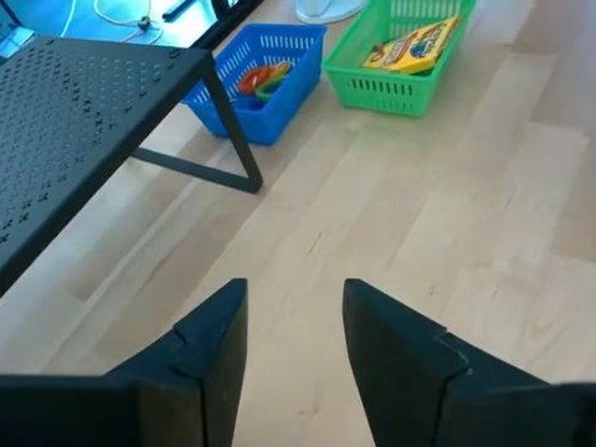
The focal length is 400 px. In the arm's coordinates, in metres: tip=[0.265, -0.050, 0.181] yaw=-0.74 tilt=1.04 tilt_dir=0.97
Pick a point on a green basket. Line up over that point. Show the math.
Green basket: at (370, 88)
Spot straight below the gripper: (342, 442)
Gap right in the image ≈ 0.070 m
Gap up in the image ≈ 0.305 m
Image right, in the arm's axes = (cos(yaw), sin(yaw)) = (cos(-0.74), sin(-0.74)) = (0.738, -0.674)
Image up, in the arm's axes = (-sin(yaw), cos(yaw)) = (0.674, 0.738)
Move = gap right × image right + gap up × image up = 0.070 × (0.738, -0.674) + 0.305 × (0.674, 0.738) = (0.257, 0.178) m
New position = tip + move = (0.265, -0.050) + (0.257, 0.178) = (0.522, 0.128) m
Length of the move = √(0.257² + 0.178²) = 0.313 m
Lined up before the move (within 0.02 m)? 0.313 ≥ 0.02, so no
